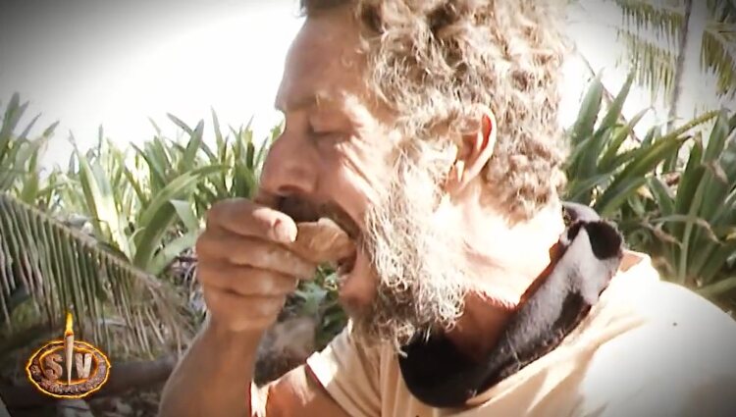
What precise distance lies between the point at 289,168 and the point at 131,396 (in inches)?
11.9

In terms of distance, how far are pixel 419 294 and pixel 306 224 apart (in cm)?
13

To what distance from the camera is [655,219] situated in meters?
1.00

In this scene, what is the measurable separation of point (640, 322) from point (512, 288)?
0.13m

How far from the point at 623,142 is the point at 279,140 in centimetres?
36

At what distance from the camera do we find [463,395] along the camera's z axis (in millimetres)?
939

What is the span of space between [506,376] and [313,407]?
23 cm

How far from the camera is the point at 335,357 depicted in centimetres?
103

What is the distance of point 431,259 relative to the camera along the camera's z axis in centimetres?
93

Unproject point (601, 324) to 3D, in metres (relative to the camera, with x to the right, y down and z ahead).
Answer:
(0.22, 0.11, 0.92)

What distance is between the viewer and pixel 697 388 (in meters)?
0.93

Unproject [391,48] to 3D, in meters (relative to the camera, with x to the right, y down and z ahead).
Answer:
(0.02, -0.15, 0.90)

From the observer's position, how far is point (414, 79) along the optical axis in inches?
35.7

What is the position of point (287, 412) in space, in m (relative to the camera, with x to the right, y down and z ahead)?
(-0.09, 0.22, 1.03)

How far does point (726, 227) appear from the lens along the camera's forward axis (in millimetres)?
1011

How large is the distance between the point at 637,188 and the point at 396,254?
0.27 metres

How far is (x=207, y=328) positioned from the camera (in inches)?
38.2

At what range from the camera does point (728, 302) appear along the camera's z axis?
3.30ft
